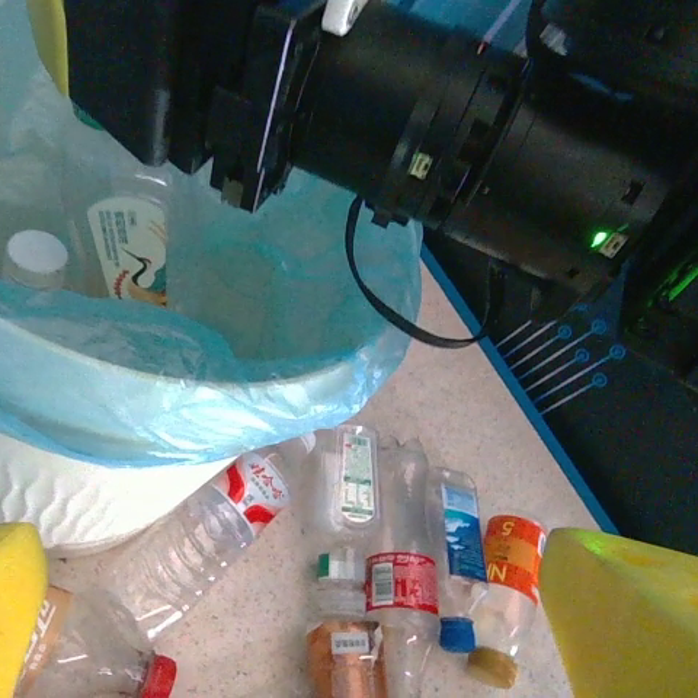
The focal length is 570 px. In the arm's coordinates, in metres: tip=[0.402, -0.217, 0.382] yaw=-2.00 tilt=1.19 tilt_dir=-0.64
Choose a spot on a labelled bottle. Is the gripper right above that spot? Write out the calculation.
Labelled bottle: pixel (130, 247)
Spot straight below the gripper: below the picture
Offset right in the picture ≈ -0.029 m
Offset up in the picture ≈ 0.159 m
Picture right, in the arm's axes = (cos(yaw), sin(yaw)) = (cos(-2.00), sin(-2.00)) = (-0.416, -0.909)
Picture up, in the arm's axes = (-sin(yaw), cos(yaw)) = (0.909, -0.416)
Move = offset right * picture right + offset up * picture up = -0.029 * (-0.416, -0.909) + 0.159 * (0.909, -0.416) = (0.157, -0.040) m
New position = tip + move = (0.402, -0.217) + (0.157, -0.040) = (0.559, -0.257) m
Length of the move = sqrt(0.157^2 + (-0.040)^2) = 0.162 m
Lined up (within 0.02 m)? 0.162 >= 0.02, so no
